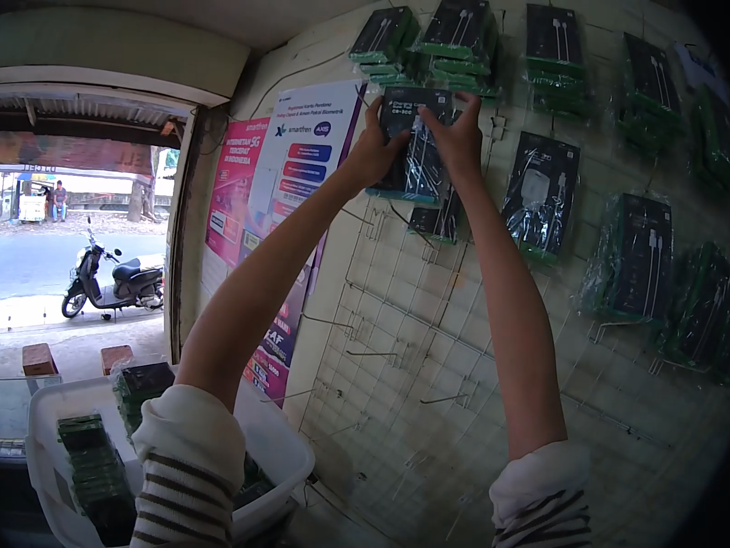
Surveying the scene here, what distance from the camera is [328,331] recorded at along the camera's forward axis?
726 mm

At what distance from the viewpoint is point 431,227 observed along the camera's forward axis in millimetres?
484

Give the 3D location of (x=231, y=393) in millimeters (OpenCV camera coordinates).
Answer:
(-109, 102, 201)

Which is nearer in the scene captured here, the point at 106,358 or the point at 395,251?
the point at 395,251

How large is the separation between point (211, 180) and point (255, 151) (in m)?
0.442

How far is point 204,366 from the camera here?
178 millimetres

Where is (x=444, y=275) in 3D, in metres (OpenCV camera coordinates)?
(0.157, 0.004, 0.541)

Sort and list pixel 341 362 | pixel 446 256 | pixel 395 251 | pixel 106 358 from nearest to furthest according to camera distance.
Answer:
1. pixel 446 256
2. pixel 395 251
3. pixel 341 362
4. pixel 106 358

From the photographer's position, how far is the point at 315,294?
0.753 metres

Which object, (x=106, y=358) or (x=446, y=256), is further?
(x=106, y=358)

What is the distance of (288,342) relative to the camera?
0.837m

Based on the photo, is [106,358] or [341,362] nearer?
[341,362]

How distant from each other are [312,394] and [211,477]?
2.243 ft

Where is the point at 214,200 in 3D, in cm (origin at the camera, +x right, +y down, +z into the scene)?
(-70.3, -34.4, 115.1)

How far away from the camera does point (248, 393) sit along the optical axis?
0.773m

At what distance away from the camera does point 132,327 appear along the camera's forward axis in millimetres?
2467

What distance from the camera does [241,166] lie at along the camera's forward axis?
0.995 meters

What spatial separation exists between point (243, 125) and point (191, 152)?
0.327 m

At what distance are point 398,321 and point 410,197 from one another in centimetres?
34.1

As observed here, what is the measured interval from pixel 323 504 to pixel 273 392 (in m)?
0.531

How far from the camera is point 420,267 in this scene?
568 mm

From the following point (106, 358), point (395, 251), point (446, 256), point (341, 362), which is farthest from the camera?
point (106, 358)

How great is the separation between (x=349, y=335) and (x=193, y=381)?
52.6cm
